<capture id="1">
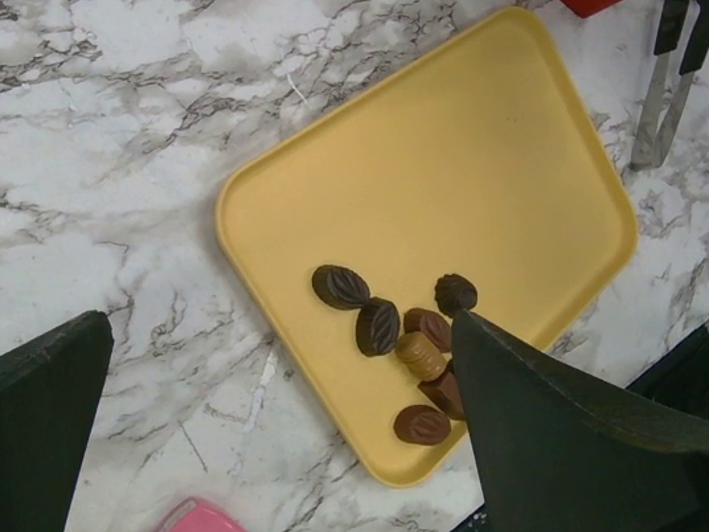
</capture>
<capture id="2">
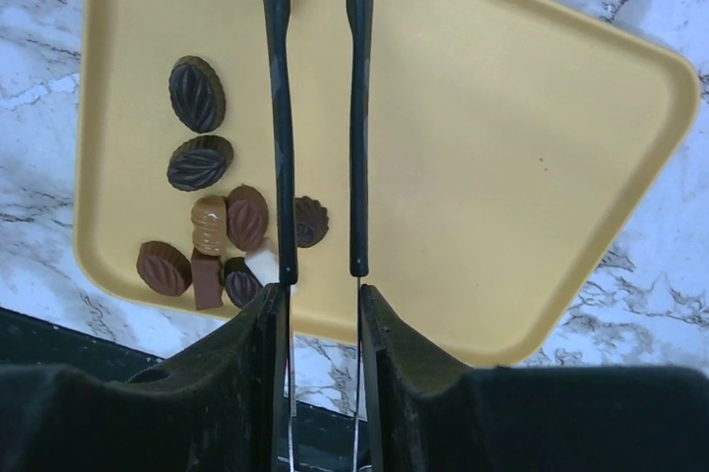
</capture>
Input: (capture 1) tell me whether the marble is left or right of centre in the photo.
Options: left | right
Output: left
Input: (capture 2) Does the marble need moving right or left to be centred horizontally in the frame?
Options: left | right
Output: left
